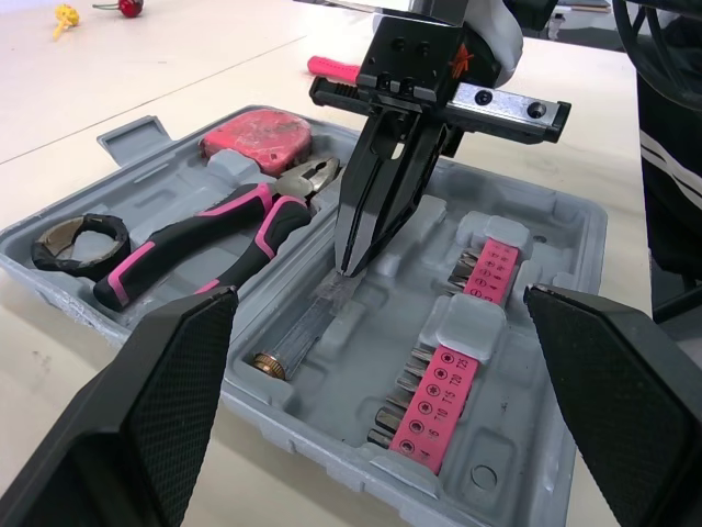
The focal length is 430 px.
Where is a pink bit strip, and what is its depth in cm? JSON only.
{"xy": [115, 277], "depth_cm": 18.3}
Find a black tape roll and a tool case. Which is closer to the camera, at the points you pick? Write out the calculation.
Black tape roll: pixel (59, 238), depth ~ 21.2 cm
Tool case: pixel (506, 472), depth ~ 13.8 cm
Depths: 13.8 < 21.2
Closer: tool case
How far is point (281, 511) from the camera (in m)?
0.133
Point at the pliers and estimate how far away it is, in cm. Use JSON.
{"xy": [279, 203], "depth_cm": 22.8}
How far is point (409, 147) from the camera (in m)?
0.180
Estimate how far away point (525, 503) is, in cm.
12.4
